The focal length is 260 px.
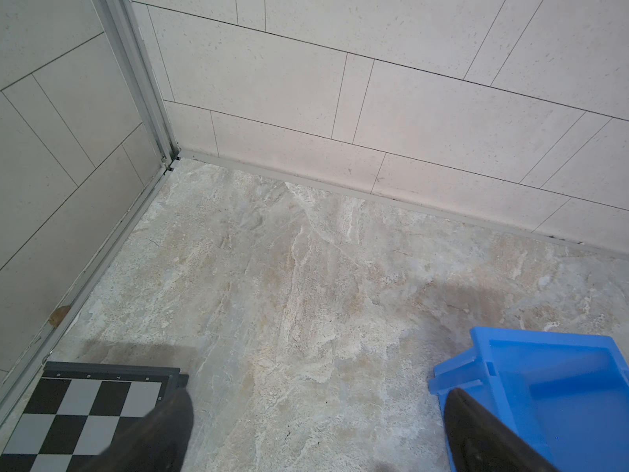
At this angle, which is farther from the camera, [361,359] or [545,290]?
[545,290]

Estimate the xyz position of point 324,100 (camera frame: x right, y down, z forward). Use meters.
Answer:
(0.016, -0.186, 0.393)

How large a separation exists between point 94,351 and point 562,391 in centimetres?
51.5

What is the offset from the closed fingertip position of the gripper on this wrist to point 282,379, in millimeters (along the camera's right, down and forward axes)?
(-39, 98, 201)

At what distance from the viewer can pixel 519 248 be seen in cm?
43.9

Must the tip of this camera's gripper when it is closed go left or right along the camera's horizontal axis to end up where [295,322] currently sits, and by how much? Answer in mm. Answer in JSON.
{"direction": "left", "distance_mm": 27}

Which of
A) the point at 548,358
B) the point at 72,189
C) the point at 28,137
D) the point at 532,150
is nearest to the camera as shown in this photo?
the point at 548,358

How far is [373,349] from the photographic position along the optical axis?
0.32 m

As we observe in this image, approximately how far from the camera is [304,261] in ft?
1.25

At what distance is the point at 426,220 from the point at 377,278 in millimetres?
150

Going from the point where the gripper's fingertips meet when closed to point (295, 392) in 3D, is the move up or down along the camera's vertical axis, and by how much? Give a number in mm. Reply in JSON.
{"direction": "down", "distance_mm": 109}

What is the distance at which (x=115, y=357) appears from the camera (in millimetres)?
291

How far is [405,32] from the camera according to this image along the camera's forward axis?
31.5 cm

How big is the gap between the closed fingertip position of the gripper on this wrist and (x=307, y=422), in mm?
224

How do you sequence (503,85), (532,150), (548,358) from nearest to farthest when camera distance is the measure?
(548,358)
(503,85)
(532,150)

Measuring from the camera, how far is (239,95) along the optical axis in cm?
41.4

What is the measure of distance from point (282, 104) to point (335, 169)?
0.13 meters

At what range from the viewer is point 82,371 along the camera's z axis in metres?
0.25

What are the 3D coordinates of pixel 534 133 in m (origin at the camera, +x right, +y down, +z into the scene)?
(0.311, -0.134, 0.366)

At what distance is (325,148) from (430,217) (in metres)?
0.21

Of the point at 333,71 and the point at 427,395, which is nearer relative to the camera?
the point at 427,395

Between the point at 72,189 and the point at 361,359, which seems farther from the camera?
the point at 72,189

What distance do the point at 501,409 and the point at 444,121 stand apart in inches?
13.25

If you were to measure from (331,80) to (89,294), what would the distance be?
0.41 metres

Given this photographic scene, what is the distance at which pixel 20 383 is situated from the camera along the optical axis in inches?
11.19

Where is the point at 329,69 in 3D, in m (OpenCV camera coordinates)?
(0.020, -0.209, 0.361)

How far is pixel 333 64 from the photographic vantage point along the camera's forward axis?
1.168 feet
